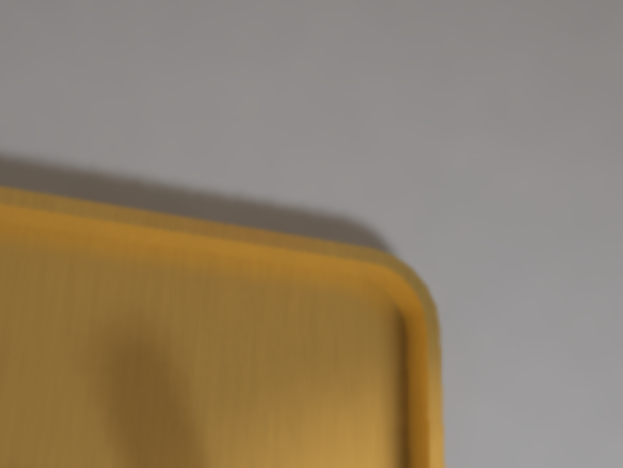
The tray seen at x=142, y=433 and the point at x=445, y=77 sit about 23.5 centimetres from each other.
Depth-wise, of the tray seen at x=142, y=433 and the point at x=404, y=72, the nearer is the tray seen at x=142, y=433.
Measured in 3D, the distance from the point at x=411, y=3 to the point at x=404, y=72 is 4.5 centimetres.
